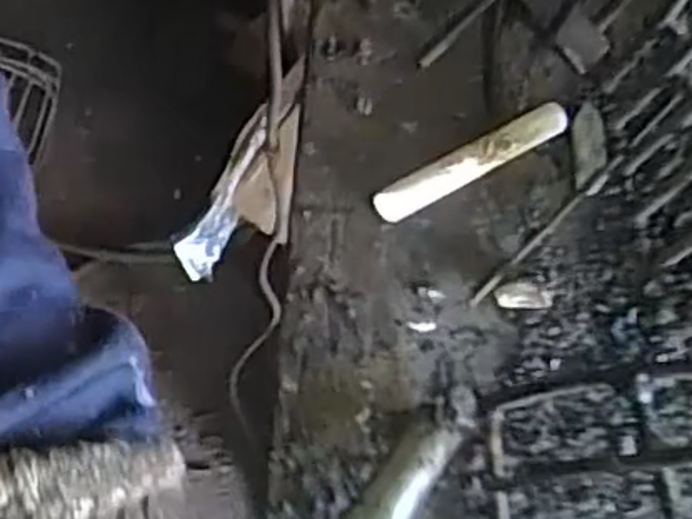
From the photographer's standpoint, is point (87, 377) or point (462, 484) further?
point (462, 484)

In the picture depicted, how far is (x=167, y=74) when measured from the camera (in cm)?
130.7

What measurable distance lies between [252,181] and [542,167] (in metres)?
0.627

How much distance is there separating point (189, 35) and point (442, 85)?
0.992 meters

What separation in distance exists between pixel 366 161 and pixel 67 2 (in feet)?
3.566

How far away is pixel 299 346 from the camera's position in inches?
13.48

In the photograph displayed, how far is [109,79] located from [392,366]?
3.503 feet

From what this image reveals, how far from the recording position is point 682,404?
13.86 inches

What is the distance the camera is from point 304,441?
0.333 meters

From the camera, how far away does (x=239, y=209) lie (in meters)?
0.987

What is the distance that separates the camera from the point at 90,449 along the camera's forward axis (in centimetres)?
23.1

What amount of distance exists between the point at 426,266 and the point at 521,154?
55mm

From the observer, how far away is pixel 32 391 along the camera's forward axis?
229 mm

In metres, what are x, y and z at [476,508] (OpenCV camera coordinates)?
(0.043, 0.082, 0.336)

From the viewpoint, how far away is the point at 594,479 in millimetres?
341

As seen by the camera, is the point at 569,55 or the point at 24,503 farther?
the point at 569,55

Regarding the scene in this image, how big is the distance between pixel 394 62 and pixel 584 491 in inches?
6.59

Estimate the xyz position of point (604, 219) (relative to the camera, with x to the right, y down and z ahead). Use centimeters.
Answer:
(9.4, -1.5, 37.1)

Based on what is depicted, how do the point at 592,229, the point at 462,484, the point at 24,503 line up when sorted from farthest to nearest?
1. the point at 592,229
2. the point at 462,484
3. the point at 24,503

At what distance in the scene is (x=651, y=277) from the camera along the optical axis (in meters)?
0.361

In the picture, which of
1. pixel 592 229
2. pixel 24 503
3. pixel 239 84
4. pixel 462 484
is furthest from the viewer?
pixel 239 84

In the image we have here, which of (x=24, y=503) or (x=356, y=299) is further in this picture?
(x=356, y=299)

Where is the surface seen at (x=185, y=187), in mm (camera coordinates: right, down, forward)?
(-206, -92, 1272)
